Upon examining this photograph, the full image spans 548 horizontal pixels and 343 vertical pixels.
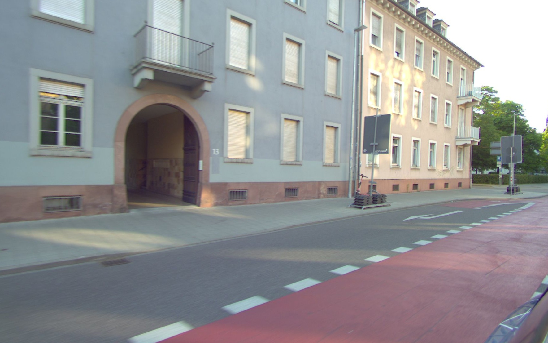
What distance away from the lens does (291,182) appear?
546 inches

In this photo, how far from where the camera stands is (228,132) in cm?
1183

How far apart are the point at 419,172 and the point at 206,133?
17282 millimetres

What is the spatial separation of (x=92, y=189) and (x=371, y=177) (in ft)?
42.7

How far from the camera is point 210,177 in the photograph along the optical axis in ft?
36.5

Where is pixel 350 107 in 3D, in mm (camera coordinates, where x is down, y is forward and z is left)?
(-3291, 16704, -4090)

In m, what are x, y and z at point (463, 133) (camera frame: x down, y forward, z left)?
(-3.26, 28.12, -16.84)

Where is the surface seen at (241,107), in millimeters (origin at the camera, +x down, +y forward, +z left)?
(-2411, 11933, 1273)

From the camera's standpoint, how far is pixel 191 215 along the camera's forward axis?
935 cm

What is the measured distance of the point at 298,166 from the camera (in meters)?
14.2

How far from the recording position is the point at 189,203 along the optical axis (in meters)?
11.2

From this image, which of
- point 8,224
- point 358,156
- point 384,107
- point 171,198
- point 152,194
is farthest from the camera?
point 384,107

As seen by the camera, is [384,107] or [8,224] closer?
[8,224]

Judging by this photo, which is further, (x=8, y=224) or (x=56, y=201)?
(x=56, y=201)

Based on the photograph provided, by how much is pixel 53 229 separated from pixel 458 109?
29.7m

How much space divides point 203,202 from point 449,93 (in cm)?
2342

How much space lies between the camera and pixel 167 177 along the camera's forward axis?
45.1ft

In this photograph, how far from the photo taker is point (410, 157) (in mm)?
21532

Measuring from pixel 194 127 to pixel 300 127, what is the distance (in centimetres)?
527

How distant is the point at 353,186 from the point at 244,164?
7452 mm

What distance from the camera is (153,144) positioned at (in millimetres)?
15076

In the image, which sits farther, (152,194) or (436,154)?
(436,154)

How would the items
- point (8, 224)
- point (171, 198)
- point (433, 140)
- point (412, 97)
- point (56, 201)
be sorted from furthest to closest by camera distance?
point (433, 140) > point (412, 97) > point (171, 198) > point (56, 201) > point (8, 224)
